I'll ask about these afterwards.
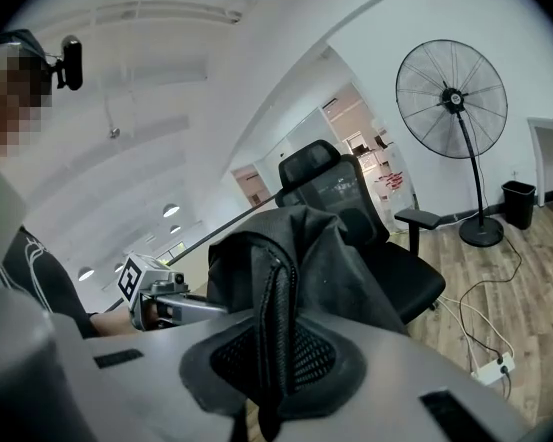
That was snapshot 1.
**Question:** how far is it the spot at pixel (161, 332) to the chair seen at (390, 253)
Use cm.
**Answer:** 91.3 centimetres

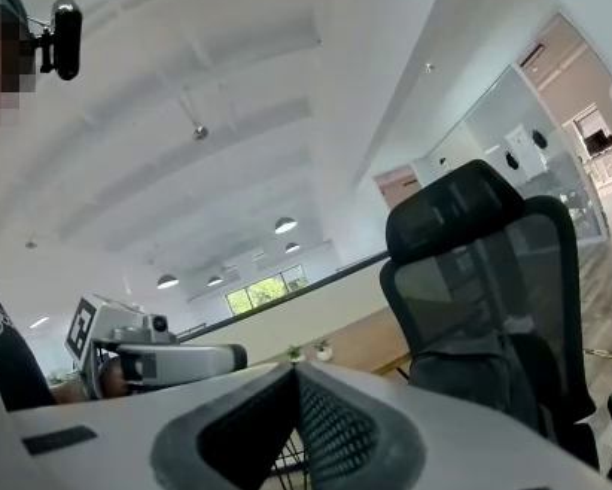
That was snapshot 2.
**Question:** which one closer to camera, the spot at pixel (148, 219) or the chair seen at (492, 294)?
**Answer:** the chair seen at (492, 294)

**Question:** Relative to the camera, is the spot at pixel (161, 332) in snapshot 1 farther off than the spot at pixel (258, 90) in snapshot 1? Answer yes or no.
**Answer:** no

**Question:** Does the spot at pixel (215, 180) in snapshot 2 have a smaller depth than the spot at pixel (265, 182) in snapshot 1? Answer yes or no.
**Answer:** yes

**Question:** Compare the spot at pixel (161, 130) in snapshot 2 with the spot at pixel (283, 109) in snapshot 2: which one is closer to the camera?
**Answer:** the spot at pixel (161, 130) in snapshot 2

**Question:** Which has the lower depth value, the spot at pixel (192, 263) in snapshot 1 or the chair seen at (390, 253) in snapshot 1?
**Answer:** the chair seen at (390, 253) in snapshot 1

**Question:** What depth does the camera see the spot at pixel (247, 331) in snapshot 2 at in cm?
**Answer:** 113.8 centimetres

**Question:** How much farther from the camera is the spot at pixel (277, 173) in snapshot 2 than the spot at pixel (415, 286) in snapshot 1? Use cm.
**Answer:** 401.9 centimetres

